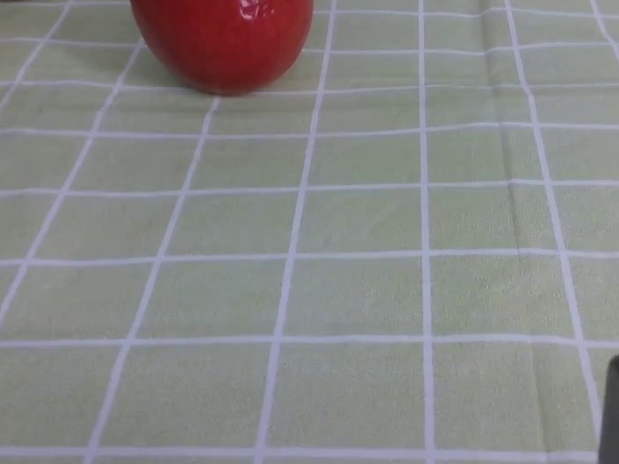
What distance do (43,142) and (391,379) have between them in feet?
0.638

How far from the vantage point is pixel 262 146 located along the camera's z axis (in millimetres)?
342

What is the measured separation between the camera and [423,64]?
15.14 inches

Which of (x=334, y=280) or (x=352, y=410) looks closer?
(x=352, y=410)

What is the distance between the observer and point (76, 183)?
33.1cm

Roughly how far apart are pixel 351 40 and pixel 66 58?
142 mm

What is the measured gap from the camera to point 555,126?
340 millimetres

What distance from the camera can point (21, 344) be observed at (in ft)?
0.890

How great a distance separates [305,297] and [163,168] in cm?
9.7

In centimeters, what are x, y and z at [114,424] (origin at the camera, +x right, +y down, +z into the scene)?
(-5.8, 5.8, 24.5)

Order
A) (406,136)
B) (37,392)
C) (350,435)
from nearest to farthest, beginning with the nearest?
(350,435)
(37,392)
(406,136)

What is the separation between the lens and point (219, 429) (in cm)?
24.1

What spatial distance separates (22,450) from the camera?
24.2 centimetres

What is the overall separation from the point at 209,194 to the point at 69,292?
0.217 ft

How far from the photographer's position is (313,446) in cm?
23.4

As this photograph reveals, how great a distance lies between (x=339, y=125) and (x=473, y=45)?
0.310ft

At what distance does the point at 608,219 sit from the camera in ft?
0.968

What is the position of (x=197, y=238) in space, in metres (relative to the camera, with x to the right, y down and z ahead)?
(-0.042, 0.002, 0.303)

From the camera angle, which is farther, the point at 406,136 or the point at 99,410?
the point at 406,136

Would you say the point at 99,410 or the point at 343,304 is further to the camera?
the point at 343,304

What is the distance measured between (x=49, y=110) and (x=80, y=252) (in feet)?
0.330

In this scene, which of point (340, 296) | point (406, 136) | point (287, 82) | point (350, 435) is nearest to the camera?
point (350, 435)

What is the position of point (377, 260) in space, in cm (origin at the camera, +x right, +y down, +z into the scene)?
(2.5, 1.0, 28.8)
